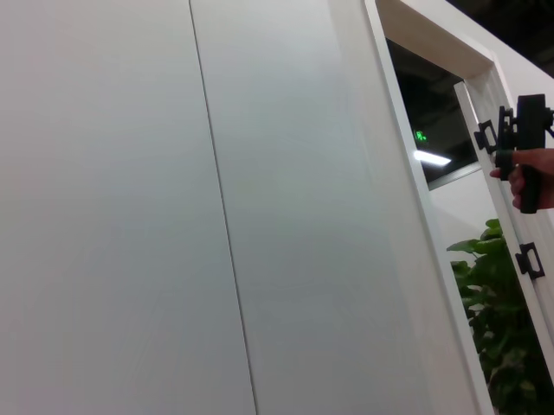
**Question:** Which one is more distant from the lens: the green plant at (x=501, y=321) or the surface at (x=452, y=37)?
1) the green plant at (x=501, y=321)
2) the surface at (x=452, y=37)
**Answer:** 1)

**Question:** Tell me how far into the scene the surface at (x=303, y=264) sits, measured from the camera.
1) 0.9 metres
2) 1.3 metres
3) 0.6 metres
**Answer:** 1)

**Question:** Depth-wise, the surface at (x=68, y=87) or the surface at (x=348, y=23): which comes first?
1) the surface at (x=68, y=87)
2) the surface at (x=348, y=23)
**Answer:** 1)

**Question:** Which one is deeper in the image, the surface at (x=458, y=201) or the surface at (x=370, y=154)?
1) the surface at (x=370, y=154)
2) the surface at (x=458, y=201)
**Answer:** 2)

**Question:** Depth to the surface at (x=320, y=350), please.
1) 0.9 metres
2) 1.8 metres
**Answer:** 1)

